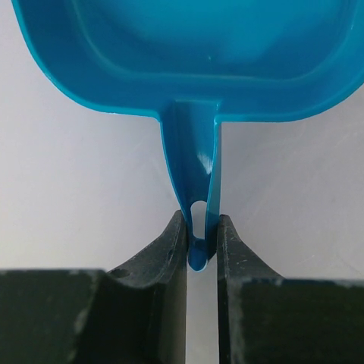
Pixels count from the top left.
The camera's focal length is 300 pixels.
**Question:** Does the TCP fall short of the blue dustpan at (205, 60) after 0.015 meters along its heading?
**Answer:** Yes

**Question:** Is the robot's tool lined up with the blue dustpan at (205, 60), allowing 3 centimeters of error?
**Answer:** No

